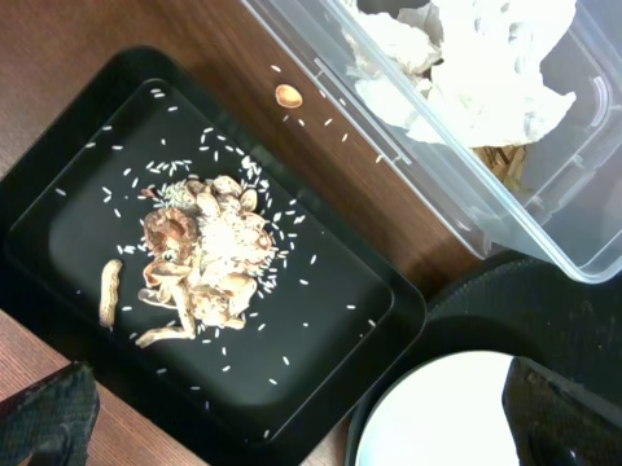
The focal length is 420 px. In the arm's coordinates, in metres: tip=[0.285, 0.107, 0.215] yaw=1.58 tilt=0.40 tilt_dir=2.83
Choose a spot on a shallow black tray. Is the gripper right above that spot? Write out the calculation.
Shallow black tray: pixel (36, 238)
Going straight down, the gripper lands at: (264, 256)
Gap right in the image: about -0.161 m
Gap up in the image: about 0.012 m
Image right, in the arm's axes = (cos(yaw), sin(yaw)) = (cos(1.58), sin(1.58)) = (-0.009, 1.000)
Image up, in the arm's axes = (-sin(yaw), cos(yaw)) = (-1.000, -0.009)
Move = gap right * image right + gap up * image up = -0.161 * (-0.009, 1.000) + 0.012 * (-1.000, -0.009) = (-0.011, -0.161) m
New position = tip + move = (0.285, 0.107) + (-0.011, -0.161) = (0.274, -0.054) m
Length of the move = sqrt((-0.011)^2 + (-0.161)^2) = 0.161 m
Lined up (within 0.02 m)? 0.161 >= 0.02, so no
